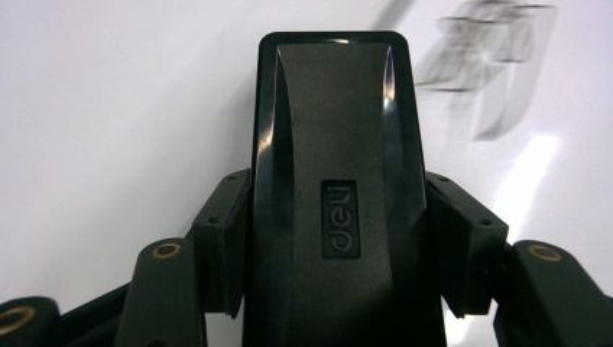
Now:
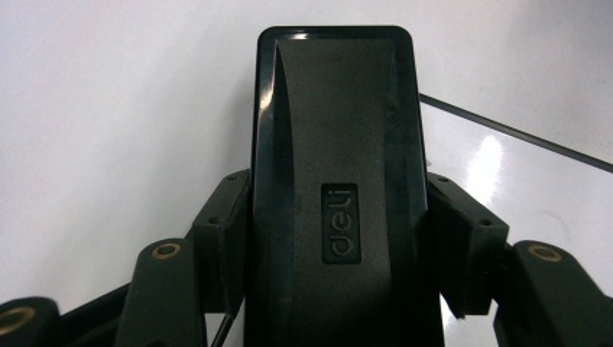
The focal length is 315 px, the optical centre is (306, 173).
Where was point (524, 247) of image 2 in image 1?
on the gripper
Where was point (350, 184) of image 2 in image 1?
moved
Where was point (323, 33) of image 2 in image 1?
moved
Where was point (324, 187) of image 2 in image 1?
moved
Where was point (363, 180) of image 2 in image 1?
moved
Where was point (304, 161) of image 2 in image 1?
moved
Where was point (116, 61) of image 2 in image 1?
out of view
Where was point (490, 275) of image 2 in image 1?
on the gripper
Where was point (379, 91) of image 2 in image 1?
moved
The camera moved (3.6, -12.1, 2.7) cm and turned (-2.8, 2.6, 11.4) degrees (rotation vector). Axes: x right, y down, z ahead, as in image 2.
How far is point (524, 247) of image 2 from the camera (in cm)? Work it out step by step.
In image 1: it moves with the camera, so can't triangulate
Depth by eye ≈ 6.2 cm
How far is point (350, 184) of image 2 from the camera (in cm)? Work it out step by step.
In image 1: it moved, so can't triangulate
Depth by eye ≈ 8.1 cm
